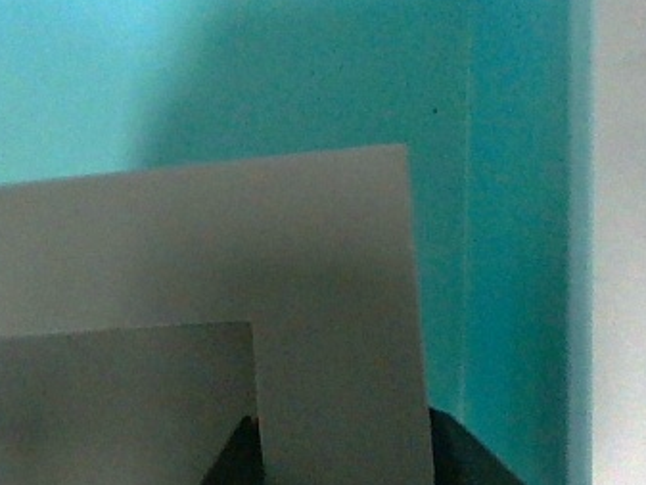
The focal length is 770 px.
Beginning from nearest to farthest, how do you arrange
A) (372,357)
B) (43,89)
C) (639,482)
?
(372,357) → (639,482) → (43,89)

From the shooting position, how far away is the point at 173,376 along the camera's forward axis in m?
0.10

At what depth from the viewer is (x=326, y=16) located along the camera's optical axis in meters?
0.24

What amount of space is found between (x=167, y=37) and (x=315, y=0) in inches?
1.87

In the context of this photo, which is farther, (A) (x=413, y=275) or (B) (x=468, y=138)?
(B) (x=468, y=138)

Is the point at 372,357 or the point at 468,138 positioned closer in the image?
the point at 372,357

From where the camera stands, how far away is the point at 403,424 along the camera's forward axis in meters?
0.09

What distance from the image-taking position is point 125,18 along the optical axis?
0.24 meters

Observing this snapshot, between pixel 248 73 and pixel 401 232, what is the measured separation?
0.521 ft

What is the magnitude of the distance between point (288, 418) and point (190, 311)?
17 millimetres

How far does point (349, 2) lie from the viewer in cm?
23.6

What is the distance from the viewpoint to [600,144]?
0.744ft

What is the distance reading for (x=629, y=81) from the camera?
0.748ft

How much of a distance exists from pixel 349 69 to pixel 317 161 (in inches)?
5.91

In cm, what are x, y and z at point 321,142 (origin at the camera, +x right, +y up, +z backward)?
(-0.1, 3.0, -23.2)

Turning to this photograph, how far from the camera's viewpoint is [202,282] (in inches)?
3.52

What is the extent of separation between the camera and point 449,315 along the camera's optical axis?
0.23 m

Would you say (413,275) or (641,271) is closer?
(413,275)

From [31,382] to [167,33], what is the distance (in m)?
0.16

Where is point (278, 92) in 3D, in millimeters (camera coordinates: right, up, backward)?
(-14, 46, -235)

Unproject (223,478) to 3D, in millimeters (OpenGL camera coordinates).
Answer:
(-11, -26, -83)

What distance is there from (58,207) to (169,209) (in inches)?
0.54

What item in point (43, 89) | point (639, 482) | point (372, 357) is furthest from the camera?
point (43, 89)
